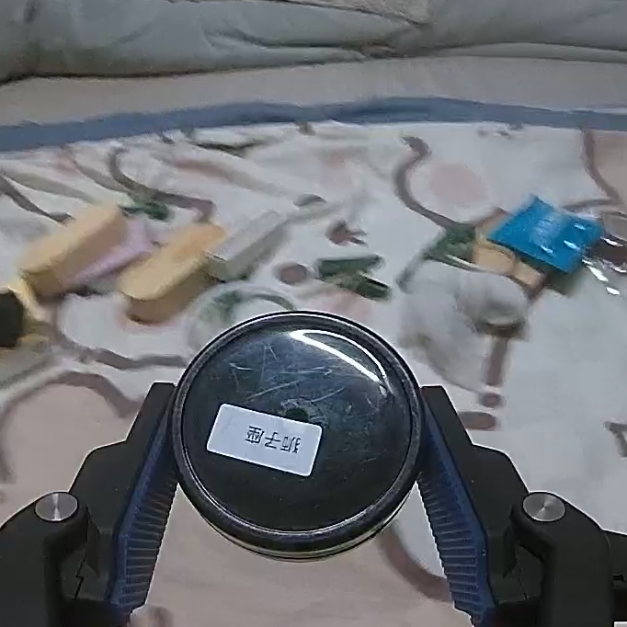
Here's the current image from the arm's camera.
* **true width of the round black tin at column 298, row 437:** 5 centimetres
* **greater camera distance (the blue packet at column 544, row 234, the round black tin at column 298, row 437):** the blue packet
